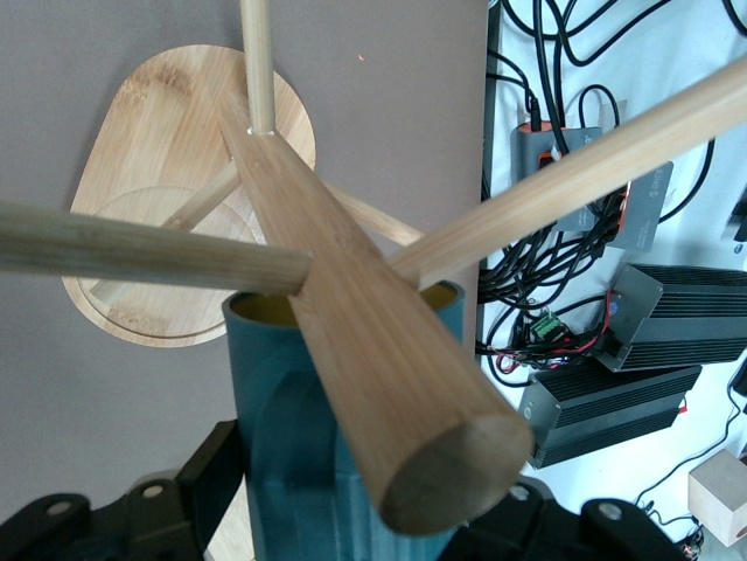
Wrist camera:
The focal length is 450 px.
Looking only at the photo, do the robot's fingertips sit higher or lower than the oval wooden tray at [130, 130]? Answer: Lower.
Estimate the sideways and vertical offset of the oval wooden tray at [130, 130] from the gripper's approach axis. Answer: Left by 13.9 cm / up by 14.6 cm.
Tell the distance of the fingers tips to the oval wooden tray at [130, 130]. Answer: 23.4 cm.
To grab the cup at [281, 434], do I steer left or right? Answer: Left.
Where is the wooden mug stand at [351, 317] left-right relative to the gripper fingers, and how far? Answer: Right by 0.6 cm.
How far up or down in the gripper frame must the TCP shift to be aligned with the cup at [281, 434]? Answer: Up by 3.1 cm.
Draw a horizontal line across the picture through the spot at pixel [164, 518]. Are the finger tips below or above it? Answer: Above.
